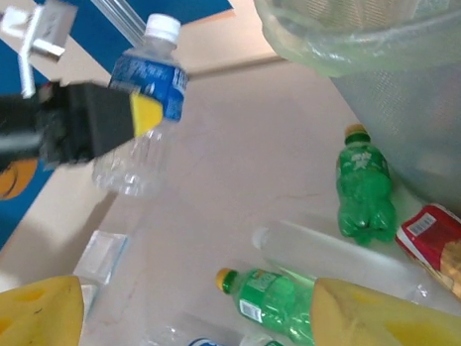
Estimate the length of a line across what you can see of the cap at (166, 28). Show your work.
Real size ≈ 3.0 cm
Endpoints: (146, 22), (179, 32)
Size in the image = √((179 - 146)² + (32 - 22)²) = 34 px
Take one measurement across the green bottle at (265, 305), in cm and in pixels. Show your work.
Real size ≈ 5.7 cm
Endpoints: (261, 325), (274, 273)
Size in the image = √((274 - 261)² + (325 - 273)²) = 54 px
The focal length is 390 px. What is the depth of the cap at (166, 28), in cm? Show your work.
Distance = focal length × real size / size in the image = 390 × 3.0 / 34 = 34.4 cm
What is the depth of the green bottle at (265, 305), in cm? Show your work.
Distance = focal length × real size / size in the image = 390 × 5.7 / 54 = 41.2 cm
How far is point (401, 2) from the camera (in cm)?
40.8
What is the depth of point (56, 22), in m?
0.30
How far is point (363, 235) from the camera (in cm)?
42.7
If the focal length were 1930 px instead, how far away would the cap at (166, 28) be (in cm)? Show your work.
Distance = focal length × real size / size in the image = 1930 × 3.0 / 34 = 170.3 cm
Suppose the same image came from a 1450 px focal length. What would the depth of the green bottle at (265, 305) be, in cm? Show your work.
Distance = focal length × real size / size in the image = 1450 × 5.7 / 54 = 153.1 cm
